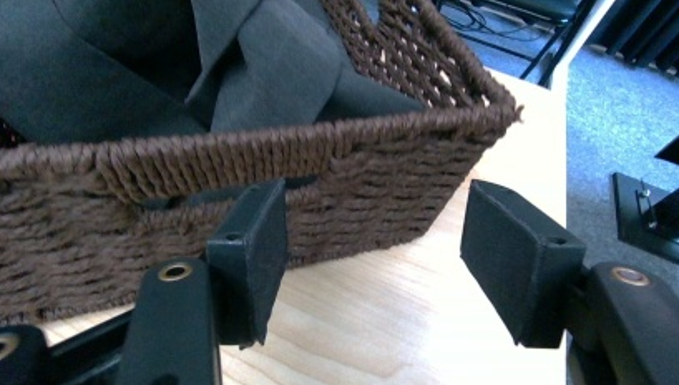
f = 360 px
Is the spot at pixel x=510, y=369 less than 0.11 m out from the lens? Yes or no?
no
So which is further, the spot at pixel x=161, y=171 or the spot at pixel x=527, y=58? Answer in a sentence.
Between the spot at pixel x=161, y=171 and the spot at pixel x=527, y=58, the more distant from the lens is the spot at pixel x=527, y=58.
Find the depth of the spot at pixel x=14, y=321. Measure in meters. Round it. Answer in a sentence.
Measured from the camera, the spot at pixel x=14, y=321 is 0.18 m away.
Using depth, how far is the spot at pixel x=332, y=102 from the spot at pixel x=525, y=68 (meters)? Round it. Answer in a sentence.
Measured point to point, the spot at pixel x=332, y=102 and the spot at pixel x=525, y=68 are 1.65 m apart.
Estimate how far from the lens the spot at pixel x=525, y=68 is. Measure in meters. Round it. Answer in a sentence.
The spot at pixel x=525, y=68 lies at roughly 1.54 m from the camera.
How far is the spot at pixel x=259, y=14 from where the picture was taken (meters)? Round it. Answer in a sentence.
Measured from the camera, the spot at pixel x=259, y=14 is 0.17 m away.
